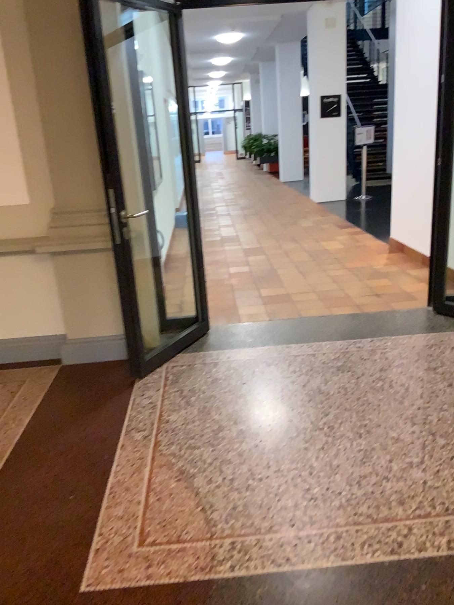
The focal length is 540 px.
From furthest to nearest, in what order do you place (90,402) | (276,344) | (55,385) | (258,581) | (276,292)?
(276,292)
(276,344)
(55,385)
(90,402)
(258,581)

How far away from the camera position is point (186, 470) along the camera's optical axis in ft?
8.19

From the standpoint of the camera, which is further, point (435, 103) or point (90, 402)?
point (435, 103)

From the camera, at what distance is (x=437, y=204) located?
388cm

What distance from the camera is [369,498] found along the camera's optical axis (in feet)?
7.31

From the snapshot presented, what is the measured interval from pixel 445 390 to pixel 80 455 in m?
2.03

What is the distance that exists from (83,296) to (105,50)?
1584 millimetres

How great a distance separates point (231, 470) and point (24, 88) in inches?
103

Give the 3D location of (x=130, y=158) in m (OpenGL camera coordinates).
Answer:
(-0.65, 0.97, -3.61)

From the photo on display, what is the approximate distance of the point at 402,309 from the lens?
4.30 metres

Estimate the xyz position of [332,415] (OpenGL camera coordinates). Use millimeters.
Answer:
(564, -606, -2885)

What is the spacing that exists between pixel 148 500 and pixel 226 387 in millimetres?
1083

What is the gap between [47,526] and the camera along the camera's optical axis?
220cm

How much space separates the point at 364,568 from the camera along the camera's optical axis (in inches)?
74.0

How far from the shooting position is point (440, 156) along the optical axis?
12.2ft

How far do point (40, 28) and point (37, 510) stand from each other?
2716 millimetres

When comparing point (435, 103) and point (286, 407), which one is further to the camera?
point (435, 103)

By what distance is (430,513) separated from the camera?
6.94 feet

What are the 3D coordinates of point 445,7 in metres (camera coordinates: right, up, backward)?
(1.46, 1.97, -3.54)

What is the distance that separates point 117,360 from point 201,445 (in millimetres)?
1301

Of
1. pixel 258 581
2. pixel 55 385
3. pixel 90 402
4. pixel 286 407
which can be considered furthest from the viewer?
pixel 55 385

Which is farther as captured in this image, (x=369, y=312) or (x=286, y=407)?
(x=369, y=312)

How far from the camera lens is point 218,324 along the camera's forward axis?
4.32 meters
